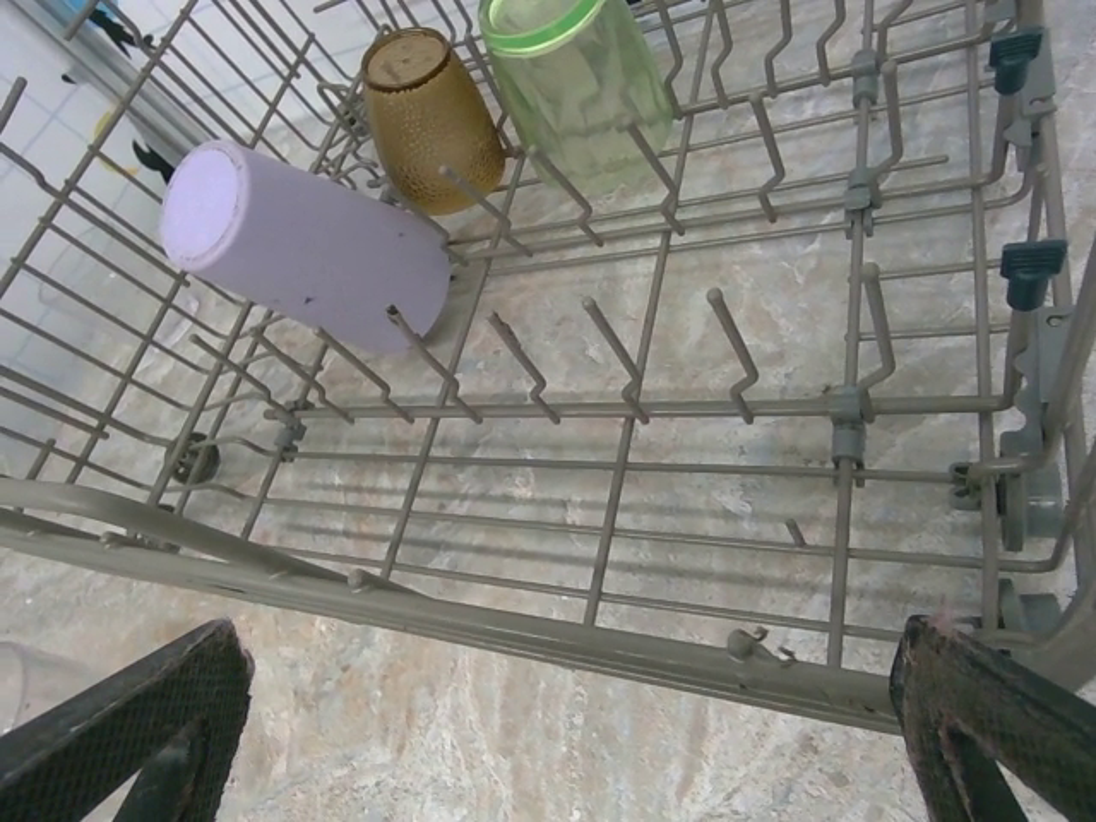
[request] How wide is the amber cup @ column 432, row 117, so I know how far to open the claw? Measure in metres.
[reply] Just about 0.065 m.
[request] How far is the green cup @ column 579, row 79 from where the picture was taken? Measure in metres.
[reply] Approximately 0.309 m.
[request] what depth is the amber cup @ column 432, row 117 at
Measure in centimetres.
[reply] 35.3 cm, roughly.
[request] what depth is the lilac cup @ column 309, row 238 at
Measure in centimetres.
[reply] About 30.7 cm from the camera.
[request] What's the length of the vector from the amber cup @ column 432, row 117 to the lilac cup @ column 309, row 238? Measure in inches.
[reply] They're about 4.0 in apart.
